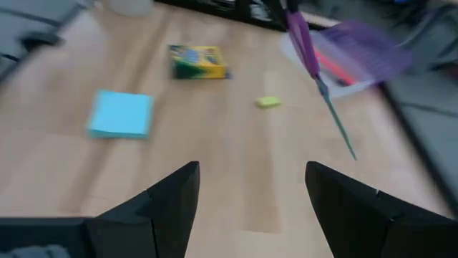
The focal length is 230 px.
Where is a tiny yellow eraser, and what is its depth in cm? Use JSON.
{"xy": [268, 102], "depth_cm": 44.7}
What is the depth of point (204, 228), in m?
0.278
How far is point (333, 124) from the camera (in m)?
0.452
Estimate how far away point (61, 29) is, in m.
0.456
